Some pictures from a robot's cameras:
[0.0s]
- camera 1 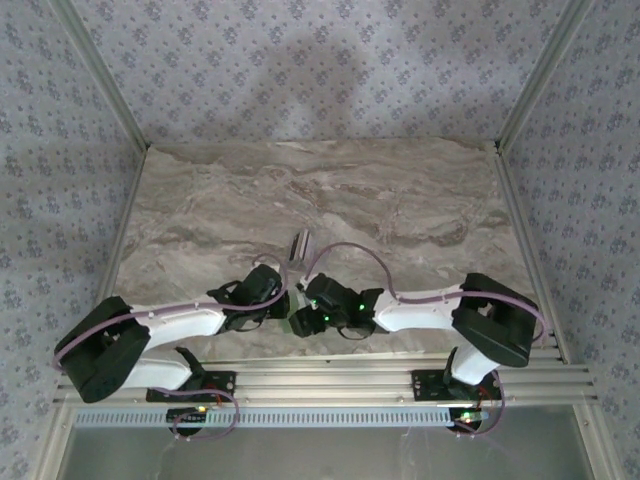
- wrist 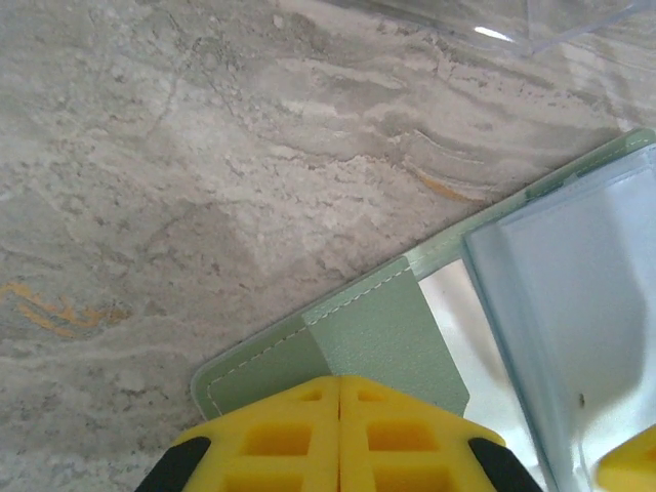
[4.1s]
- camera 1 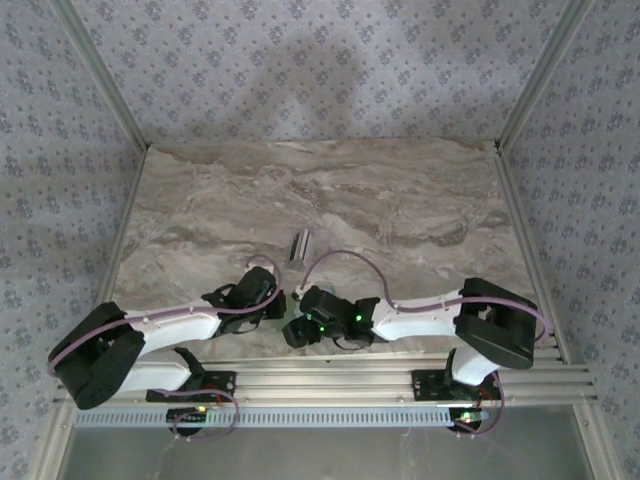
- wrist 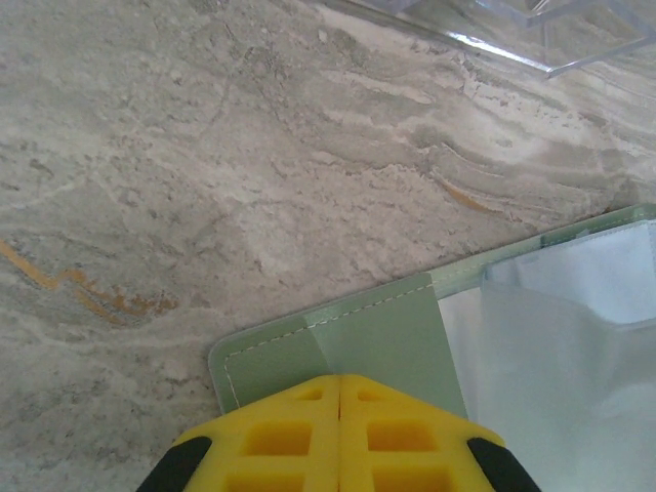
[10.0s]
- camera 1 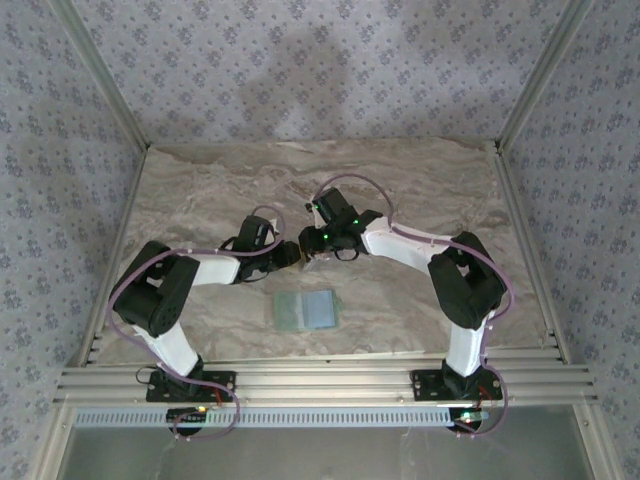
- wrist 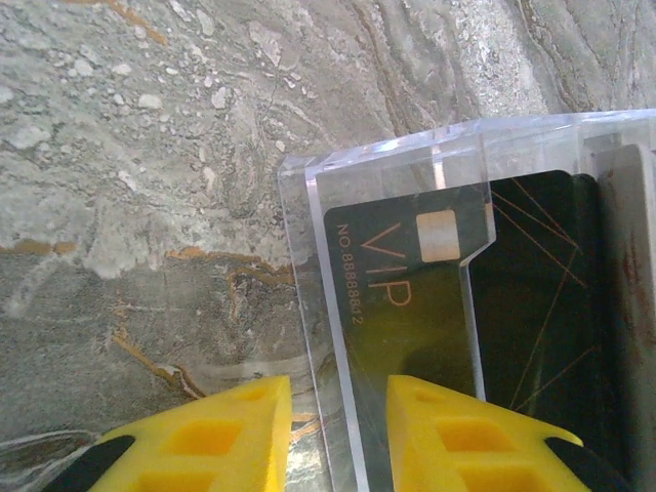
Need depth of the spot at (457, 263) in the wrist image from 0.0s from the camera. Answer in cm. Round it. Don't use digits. Eleven centimetres.
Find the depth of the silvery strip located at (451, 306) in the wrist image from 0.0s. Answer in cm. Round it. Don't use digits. Eleven centimetres.
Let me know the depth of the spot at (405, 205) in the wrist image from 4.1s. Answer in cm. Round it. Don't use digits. Eleven centimetres.
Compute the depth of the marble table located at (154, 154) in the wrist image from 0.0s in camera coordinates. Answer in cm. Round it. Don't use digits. Eight centimetres.
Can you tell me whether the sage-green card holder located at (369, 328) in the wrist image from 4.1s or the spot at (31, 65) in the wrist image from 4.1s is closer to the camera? The spot at (31, 65) in the wrist image from 4.1s.
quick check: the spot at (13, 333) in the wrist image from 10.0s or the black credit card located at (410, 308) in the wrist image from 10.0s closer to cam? The spot at (13, 333) in the wrist image from 10.0s.
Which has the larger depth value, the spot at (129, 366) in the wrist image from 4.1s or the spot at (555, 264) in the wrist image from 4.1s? The spot at (555, 264) in the wrist image from 4.1s.
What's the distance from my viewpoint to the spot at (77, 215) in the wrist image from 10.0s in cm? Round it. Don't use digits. Seven centimetres.
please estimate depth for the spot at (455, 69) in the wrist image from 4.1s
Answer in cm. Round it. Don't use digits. Twelve centimetres.
